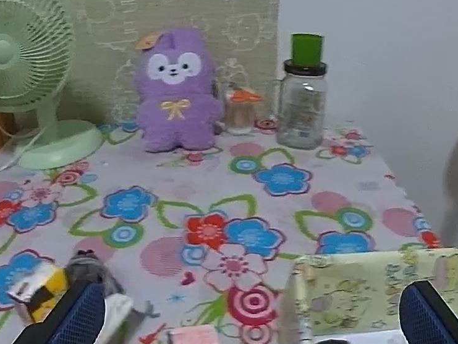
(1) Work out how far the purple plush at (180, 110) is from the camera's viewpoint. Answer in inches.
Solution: ~23.7 in
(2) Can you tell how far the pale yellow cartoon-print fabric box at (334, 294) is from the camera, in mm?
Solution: ~278 mm
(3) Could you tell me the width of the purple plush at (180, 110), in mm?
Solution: ~127 mm
